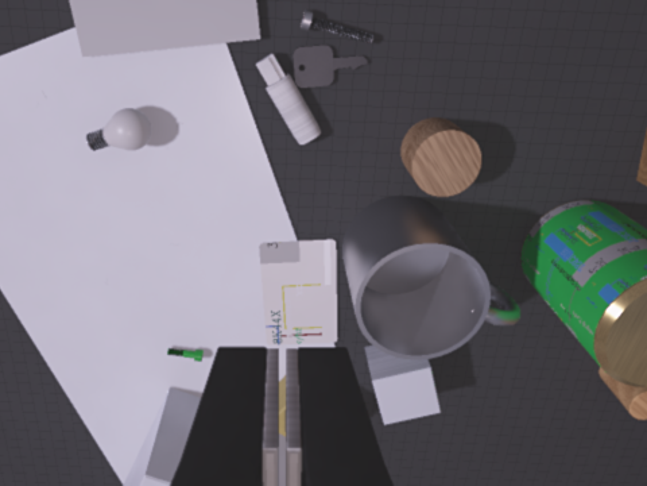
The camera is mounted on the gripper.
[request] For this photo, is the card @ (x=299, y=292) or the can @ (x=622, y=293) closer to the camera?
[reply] The can
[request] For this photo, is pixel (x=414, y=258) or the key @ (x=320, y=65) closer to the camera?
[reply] The key @ (x=320, y=65)
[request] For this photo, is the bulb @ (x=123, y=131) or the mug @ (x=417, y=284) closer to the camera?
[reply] The bulb
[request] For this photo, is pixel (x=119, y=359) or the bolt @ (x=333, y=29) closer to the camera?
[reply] The bolt @ (x=333, y=29)
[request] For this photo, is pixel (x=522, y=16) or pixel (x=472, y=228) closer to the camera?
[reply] Pixel (x=522, y=16)
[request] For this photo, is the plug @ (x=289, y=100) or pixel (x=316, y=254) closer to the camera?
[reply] The plug @ (x=289, y=100)
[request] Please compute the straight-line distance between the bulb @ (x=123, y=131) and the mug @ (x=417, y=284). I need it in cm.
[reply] 22.6 cm
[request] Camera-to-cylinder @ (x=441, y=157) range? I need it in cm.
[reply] 33.6 cm
